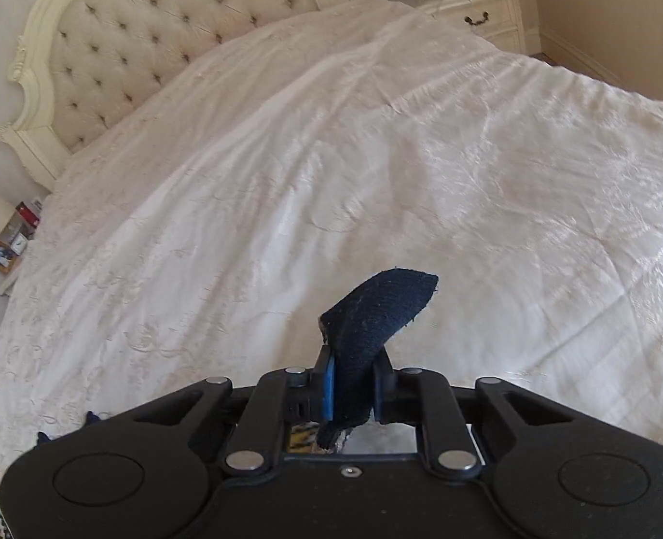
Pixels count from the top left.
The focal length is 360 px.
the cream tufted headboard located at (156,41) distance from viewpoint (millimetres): 1154
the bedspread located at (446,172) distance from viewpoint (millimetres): 420
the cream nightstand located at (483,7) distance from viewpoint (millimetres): 1063
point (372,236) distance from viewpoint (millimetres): 420
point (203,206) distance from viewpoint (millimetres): 634
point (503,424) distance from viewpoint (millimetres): 66
